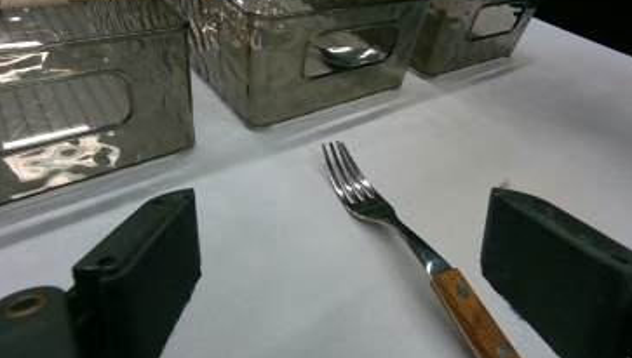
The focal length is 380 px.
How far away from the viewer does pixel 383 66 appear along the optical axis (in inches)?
11.46

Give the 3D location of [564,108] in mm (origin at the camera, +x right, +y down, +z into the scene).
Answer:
(226, -64, 344)

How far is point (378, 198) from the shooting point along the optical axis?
0.706 ft

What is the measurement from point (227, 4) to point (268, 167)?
0.324ft

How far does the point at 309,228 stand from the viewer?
19.9 cm

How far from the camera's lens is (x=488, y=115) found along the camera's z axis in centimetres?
31.6

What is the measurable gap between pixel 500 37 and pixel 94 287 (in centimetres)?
41.3

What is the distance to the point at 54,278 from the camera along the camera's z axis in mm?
158

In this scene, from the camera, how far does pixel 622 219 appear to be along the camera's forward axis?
0.791 ft

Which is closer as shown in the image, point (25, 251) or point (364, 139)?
point (25, 251)

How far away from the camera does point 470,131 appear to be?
294 millimetres

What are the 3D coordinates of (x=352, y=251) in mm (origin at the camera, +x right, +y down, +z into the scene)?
(19, 37, 192)

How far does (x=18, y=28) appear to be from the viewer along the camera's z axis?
309 mm

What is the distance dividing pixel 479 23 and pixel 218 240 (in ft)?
0.973

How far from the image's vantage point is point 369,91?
300mm

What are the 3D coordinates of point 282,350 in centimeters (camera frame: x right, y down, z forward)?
(-1.3, 6.9, 15.1)

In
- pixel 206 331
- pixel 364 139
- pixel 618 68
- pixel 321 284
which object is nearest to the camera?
pixel 206 331

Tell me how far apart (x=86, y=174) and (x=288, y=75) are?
12.7 centimetres

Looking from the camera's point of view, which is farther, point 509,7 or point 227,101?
point 509,7

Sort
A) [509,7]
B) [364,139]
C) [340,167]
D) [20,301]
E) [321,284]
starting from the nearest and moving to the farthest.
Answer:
[20,301]
[321,284]
[340,167]
[364,139]
[509,7]

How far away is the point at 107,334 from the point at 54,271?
12.6 centimetres

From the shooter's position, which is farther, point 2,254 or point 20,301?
point 2,254

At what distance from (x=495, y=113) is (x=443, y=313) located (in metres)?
0.209
